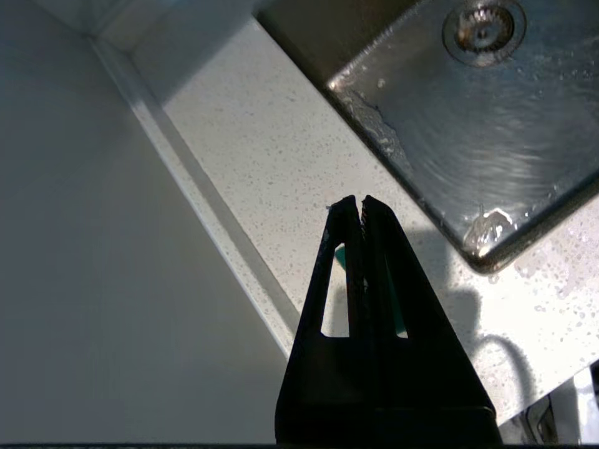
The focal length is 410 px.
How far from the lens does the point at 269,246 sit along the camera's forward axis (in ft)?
1.408

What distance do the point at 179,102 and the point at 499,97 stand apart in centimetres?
44.2

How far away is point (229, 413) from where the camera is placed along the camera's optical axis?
0.839ft

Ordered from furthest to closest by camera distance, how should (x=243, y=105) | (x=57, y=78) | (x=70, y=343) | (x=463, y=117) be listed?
1. (x=463, y=117)
2. (x=243, y=105)
3. (x=57, y=78)
4. (x=70, y=343)

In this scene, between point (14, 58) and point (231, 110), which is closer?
point (14, 58)

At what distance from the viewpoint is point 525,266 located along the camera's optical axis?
335mm

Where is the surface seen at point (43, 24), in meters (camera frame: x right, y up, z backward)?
(-0.270, 0.211, -0.446)

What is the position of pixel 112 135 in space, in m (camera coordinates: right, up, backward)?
(-0.175, 0.084, -0.393)

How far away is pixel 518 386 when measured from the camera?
0.320 m

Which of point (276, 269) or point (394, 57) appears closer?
point (276, 269)

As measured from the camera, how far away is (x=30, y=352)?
19.3cm

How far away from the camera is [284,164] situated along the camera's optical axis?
44.0cm

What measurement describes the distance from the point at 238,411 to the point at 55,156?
0.732ft

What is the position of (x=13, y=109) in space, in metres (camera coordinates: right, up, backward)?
(-0.207, 0.084, -0.307)

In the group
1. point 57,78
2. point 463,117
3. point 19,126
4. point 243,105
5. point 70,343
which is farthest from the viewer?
point 463,117

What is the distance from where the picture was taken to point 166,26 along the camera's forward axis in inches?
21.30

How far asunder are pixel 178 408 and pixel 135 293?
0.080 metres

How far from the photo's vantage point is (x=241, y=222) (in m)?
0.446

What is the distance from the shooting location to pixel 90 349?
8.56 inches

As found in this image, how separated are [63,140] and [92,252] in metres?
0.114

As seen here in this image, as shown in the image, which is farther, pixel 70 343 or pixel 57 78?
pixel 57 78

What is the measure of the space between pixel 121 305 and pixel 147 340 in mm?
27

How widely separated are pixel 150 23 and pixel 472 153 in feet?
1.545
